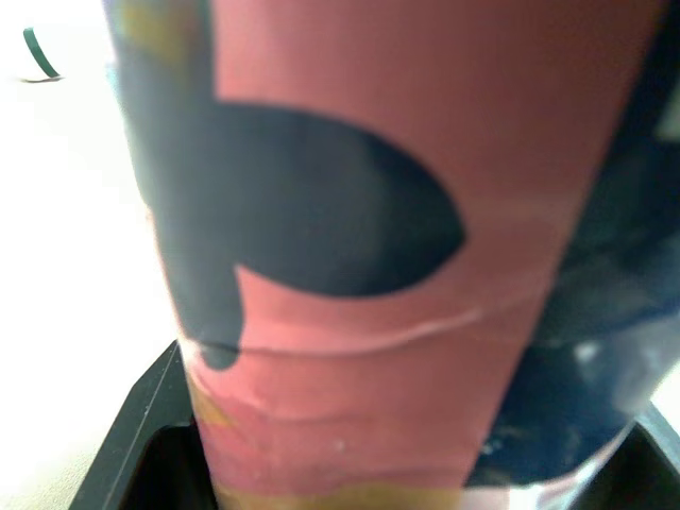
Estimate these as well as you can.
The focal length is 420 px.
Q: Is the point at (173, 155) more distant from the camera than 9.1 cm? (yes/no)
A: no
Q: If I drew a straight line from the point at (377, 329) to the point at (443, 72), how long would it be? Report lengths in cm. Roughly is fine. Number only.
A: 3
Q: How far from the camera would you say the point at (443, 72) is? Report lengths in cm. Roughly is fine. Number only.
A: 4
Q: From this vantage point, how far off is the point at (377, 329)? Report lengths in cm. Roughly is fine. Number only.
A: 5
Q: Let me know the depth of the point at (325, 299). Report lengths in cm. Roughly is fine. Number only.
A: 5
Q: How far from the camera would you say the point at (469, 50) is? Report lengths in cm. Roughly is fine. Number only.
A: 4
